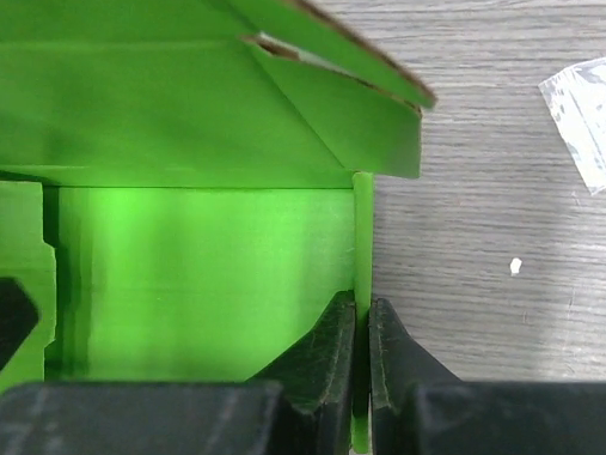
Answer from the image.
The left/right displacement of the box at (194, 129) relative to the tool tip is 3.7 centimetres to the left.
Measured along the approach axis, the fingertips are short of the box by 0.6 centimetres.
